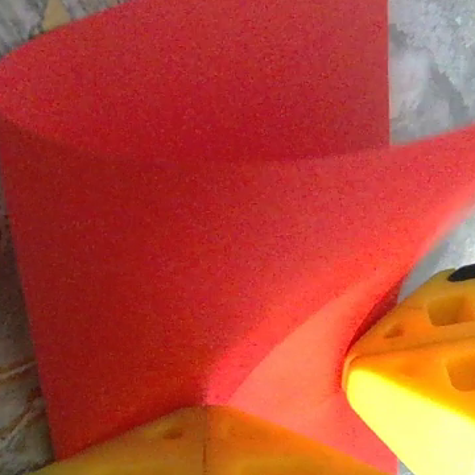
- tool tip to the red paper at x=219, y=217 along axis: 5 millimetres
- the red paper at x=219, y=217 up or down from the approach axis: up
